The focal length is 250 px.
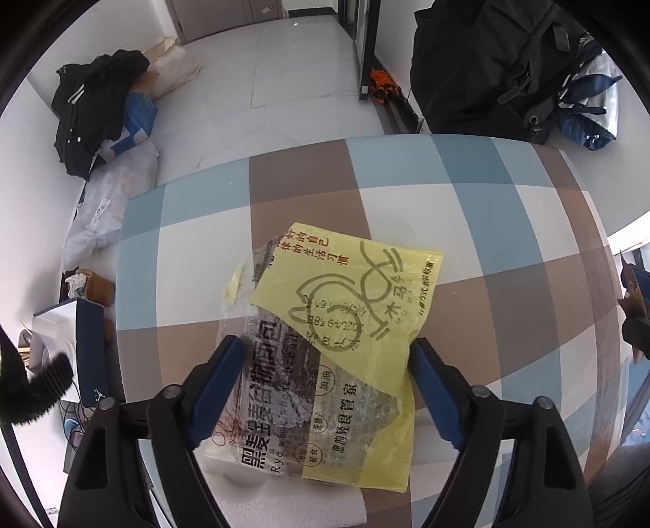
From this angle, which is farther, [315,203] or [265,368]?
[315,203]

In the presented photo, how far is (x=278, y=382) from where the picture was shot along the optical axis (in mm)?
100

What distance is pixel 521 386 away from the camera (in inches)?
4.25

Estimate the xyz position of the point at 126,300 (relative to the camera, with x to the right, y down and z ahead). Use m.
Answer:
(-0.126, 0.015, 0.123)

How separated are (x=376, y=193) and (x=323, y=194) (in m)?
0.031

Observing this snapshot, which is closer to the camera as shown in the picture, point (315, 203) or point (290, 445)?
point (290, 445)

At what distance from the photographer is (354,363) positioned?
0.101 metres

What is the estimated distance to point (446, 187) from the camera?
140 mm

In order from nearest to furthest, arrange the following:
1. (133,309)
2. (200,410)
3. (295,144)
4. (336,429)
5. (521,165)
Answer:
(200,410)
(336,429)
(133,309)
(521,165)
(295,144)

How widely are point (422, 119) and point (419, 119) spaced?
0.061ft

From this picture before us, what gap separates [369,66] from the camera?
57.7cm

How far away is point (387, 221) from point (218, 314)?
0.340 ft

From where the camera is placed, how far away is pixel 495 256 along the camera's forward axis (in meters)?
0.128

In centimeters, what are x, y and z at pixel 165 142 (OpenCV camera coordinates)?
(-60.9, -51.6, 71.5)

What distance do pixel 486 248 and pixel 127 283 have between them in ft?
0.749

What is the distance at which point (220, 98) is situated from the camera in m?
0.775

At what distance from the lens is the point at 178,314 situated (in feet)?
0.397

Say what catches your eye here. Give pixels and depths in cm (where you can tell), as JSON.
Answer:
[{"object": "blue box", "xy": [92, 353]}, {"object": "checked tablecloth", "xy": [467, 195], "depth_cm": 13.8}]
